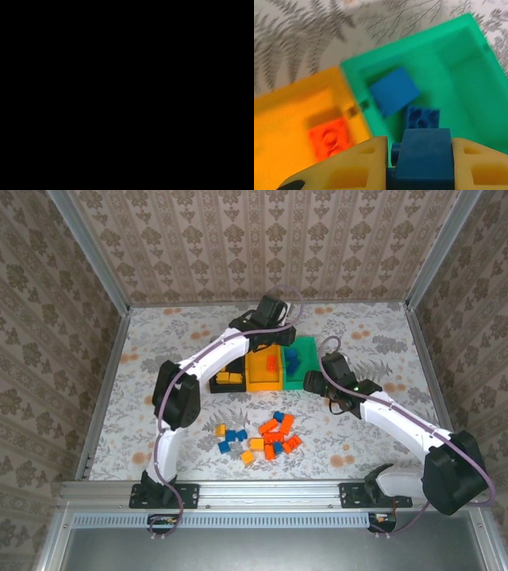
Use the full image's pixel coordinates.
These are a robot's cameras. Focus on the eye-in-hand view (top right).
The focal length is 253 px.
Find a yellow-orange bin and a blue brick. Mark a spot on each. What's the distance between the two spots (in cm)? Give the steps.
Yellow-orange bin: pixel (271, 129), depth ≈ 21.9 cm
Blue brick: pixel (426, 158), depth ≈ 7.8 cm
Gap in the image plane ≈ 13.3 cm
Depth gap = 21.9 − 7.8 = 14.1 cm
Straight-line distance = √(gap in the image plane² + depth gap²) = √(13.3² + 14.1²) = 19.4 cm
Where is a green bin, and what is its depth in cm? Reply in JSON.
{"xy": [471, 78], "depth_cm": 24.3}
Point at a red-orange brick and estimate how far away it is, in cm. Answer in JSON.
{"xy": [330, 139], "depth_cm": 22.2}
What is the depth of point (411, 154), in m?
0.08
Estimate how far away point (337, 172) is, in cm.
7.1
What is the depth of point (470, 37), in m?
0.22
